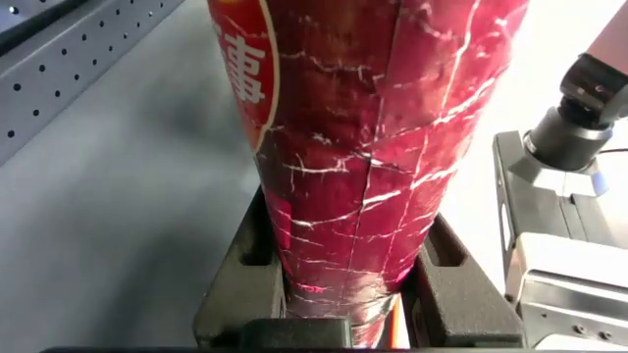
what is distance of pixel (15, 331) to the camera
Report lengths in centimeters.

Estimated at 18.9 cm.

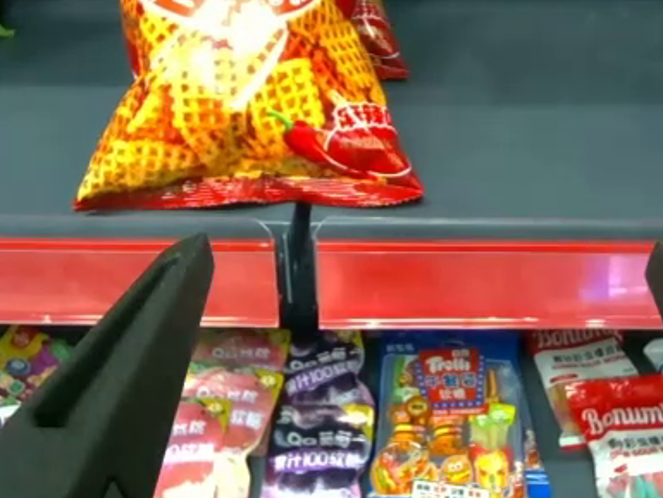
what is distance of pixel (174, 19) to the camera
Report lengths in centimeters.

Estimated at 23.1 cm.

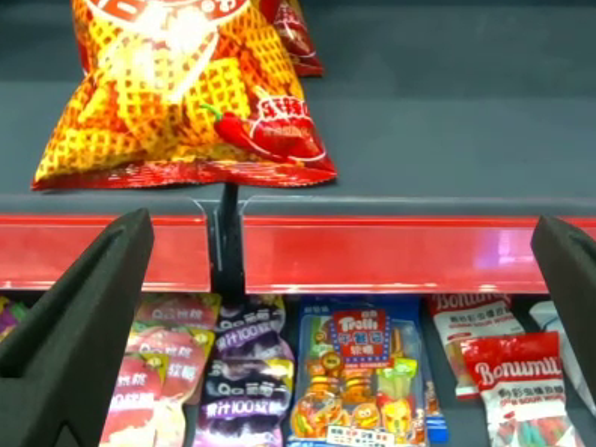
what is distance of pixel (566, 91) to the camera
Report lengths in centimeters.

Estimated at 34.0 cm.

